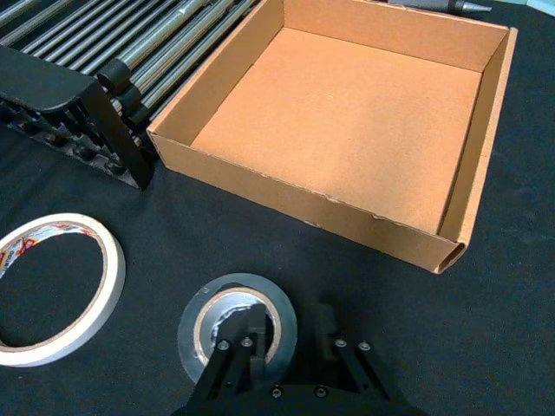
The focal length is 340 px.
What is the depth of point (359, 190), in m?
0.234
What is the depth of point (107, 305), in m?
0.195
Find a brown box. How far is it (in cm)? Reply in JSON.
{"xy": [345, 114], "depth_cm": 27.2}
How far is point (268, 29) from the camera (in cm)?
31.4
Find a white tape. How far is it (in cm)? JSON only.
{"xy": [35, 231], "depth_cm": 22.4}
